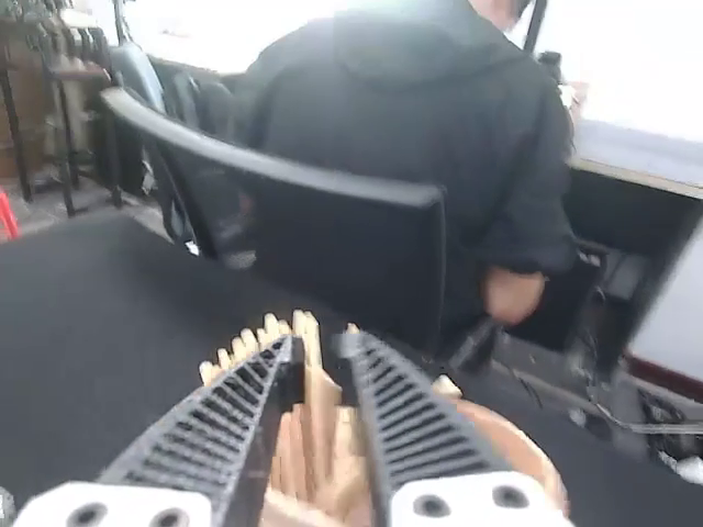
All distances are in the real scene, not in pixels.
* **range the spot at (x=699, y=290) to the spot at (x=684, y=100):** 1.6 ft
* **further back: the spot at (x=684, y=100) or the spot at (x=165, y=325):** The spot at (x=684, y=100)
* **viewer distance to the spot at (x=699, y=290):** 4.2 ft
* **the spot at (x=690, y=304) vs the spot at (x=129, y=394) depth delta:** 2.8 ft
